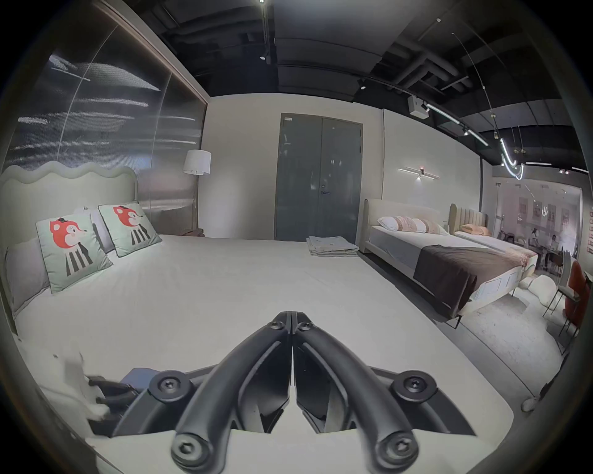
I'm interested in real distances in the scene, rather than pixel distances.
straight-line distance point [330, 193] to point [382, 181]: 1.03 meters
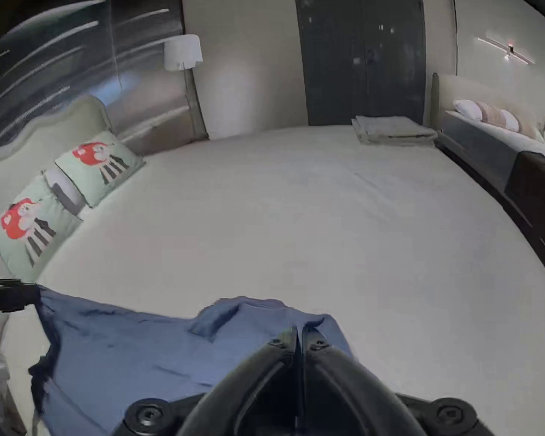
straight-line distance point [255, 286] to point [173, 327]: 0.13 meters
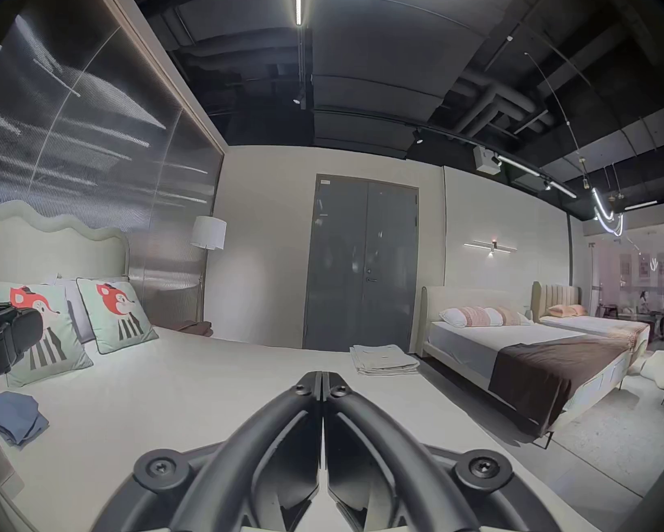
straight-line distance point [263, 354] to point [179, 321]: 1.67 meters
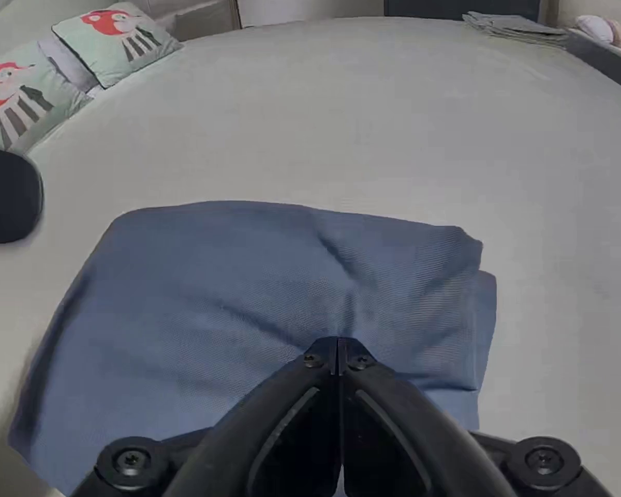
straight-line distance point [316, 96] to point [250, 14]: 2.70 meters
